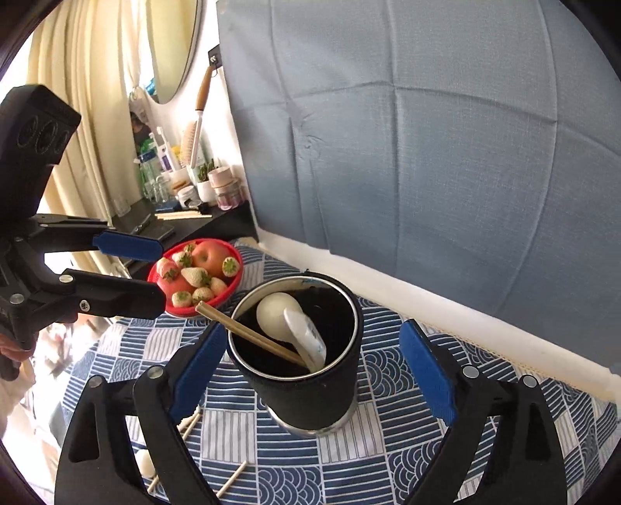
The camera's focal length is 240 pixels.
**Question:** need distance the fruit bowl at 198,280 to the tablecloth at 388,447
In centimeters, please. Round it.
**Answer:** 35

**Question:** Depth order question: does the fruit bowl at 198,280 come after the tablecloth at 388,447 going away from the camera?
**Answer:** yes

**Question:** What is the true 3D distance from the utensil holder at 303,381 to the spot at 242,336, in centimeters? Round it.
**Answer:** 6

**Question:** What's the depth to the utensil holder at 303,381, in centimeters? Round it.
**Answer:** 13

**Question:** Depth check: which is nearer the camera, the spot at 385,150 or the chopstick at 248,330?
**Answer:** chopstick at 248,330

